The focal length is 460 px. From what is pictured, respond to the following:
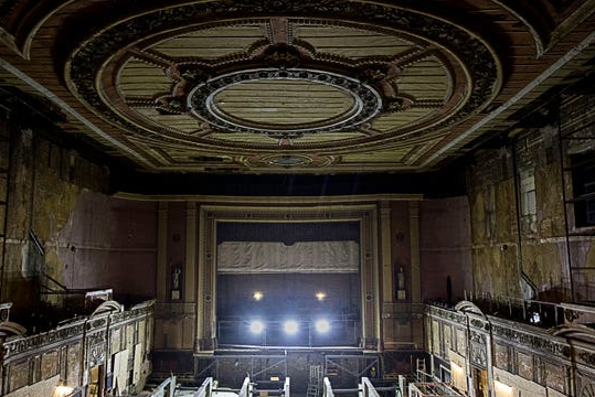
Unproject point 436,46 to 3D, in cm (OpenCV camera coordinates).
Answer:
(208, -228, 707)

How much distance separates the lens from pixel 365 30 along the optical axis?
6.60 meters

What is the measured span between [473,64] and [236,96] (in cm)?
431

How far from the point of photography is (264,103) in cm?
955

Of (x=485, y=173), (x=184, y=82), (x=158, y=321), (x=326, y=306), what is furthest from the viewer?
(x=326, y=306)

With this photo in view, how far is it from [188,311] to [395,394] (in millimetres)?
7832

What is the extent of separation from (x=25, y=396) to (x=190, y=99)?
669 cm

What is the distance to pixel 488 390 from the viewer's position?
11548mm

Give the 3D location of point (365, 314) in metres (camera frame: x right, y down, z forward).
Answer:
(2.52, 4.30, 17.13)

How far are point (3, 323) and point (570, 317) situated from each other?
9822 mm

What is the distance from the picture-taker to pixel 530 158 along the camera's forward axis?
11.3 meters

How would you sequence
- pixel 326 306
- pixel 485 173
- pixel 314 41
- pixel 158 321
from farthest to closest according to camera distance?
pixel 326 306 > pixel 158 321 > pixel 485 173 > pixel 314 41

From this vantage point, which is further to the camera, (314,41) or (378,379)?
(378,379)

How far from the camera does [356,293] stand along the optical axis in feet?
65.2

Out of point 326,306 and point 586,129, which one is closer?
point 586,129

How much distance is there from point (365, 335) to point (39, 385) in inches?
431

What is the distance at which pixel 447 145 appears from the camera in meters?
13.4

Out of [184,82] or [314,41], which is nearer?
[314,41]

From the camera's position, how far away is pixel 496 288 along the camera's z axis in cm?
1323

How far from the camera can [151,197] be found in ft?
56.2

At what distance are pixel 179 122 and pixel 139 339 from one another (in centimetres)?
810

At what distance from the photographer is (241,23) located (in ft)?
20.6

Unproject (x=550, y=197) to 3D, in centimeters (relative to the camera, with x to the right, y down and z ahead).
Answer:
(560, -1, 1044)
